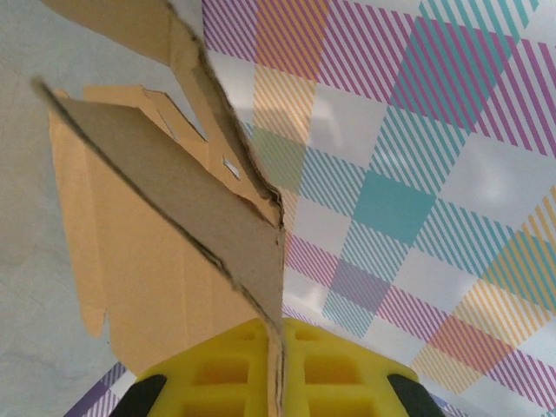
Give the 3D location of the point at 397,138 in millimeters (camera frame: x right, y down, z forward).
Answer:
(141, -80, 385)

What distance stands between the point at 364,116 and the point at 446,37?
111 millimetres

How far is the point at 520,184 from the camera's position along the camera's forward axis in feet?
1.12

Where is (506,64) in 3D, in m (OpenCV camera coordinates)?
(0.203, -0.126, 0.294)

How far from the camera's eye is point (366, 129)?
39.9 cm

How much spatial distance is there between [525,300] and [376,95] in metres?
0.31

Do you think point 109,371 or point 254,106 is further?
point 109,371

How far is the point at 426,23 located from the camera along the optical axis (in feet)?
1.01

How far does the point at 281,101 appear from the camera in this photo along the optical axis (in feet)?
1.45

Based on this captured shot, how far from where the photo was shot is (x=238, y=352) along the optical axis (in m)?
0.07

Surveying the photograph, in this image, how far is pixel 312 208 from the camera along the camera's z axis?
0.52m

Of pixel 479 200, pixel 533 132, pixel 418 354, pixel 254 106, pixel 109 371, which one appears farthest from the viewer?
pixel 109 371

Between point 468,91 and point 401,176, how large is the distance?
0.12m

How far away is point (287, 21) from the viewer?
378 mm

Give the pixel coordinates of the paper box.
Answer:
[175, 208]

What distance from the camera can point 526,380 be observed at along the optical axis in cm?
47.6

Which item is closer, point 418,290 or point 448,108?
point 448,108

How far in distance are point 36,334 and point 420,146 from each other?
1.662ft
